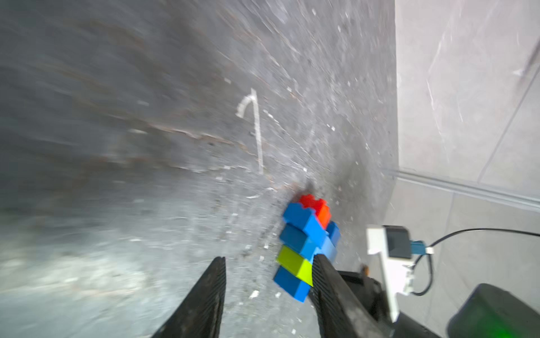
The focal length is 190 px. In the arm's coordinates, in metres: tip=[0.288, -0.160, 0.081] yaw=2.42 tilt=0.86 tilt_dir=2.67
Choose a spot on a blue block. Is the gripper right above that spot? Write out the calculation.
Blue block: pixel (304, 243)
Going straight down, the gripper lands at: (199, 217)
Gap right in the image ≈ 0.098 m
Gap up in the image ≈ -0.063 m
Image right, in the arm's axes = (cos(yaw), sin(yaw)) = (cos(2.42), sin(2.42)) = (-0.751, 0.661)
Image up, in the arm's axes = (-sin(yaw), cos(yaw)) = (-0.661, -0.751)
Move = gap right * image right + gap up * image up = 0.098 * (-0.751, 0.661) + (-0.063) * (-0.661, -0.751) = (-0.032, 0.112) m
Goal = tip + move = (0.288, -0.160) + (-0.032, 0.112) = (0.256, -0.048) m
Distance to move = sqrt((-0.032)^2 + 0.112^2) = 0.116 m
Lined up (within 0.02 m)? 0.116 >= 0.02, so no
